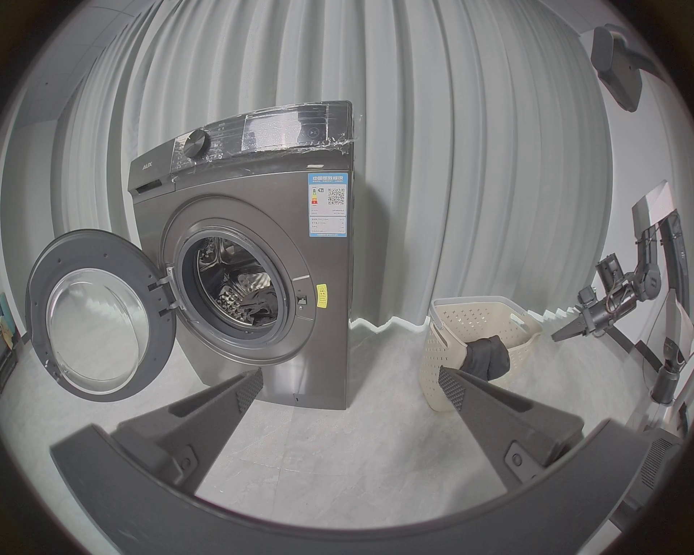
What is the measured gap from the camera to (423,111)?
64.6 centimetres

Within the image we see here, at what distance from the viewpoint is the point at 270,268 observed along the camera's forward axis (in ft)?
1.208

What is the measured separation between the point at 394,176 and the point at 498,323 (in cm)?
76.5

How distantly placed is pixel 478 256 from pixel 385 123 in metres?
0.825

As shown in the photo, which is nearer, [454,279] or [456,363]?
[456,363]

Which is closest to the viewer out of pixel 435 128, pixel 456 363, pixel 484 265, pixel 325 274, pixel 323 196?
pixel 323 196

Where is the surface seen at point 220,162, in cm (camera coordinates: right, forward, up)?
(-23.5, 27.5, 21.1)

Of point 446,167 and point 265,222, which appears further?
point 446,167

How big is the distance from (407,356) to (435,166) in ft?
2.911

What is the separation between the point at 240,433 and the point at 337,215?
74.3 centimetres

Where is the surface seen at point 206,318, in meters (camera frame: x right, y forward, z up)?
(-0.407, 0.458, -0.124)

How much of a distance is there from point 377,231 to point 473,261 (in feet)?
1.936

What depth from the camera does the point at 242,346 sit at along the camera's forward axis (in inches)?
18.48

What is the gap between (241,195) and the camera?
30.6 cm

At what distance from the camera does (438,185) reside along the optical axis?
0.740m

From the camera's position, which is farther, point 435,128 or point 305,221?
point 435,128

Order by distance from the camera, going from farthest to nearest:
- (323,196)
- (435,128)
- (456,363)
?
(435,128)
(456,363)
(323,196)

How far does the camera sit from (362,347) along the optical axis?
2.935 feet

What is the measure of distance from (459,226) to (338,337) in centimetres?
80.6

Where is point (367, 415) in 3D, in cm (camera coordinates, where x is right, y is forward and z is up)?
(7.1, 57.3, -49.7)

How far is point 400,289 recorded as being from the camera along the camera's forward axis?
1.024 m

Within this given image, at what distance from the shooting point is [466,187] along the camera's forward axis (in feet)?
2.457

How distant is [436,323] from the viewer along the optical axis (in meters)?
0.544
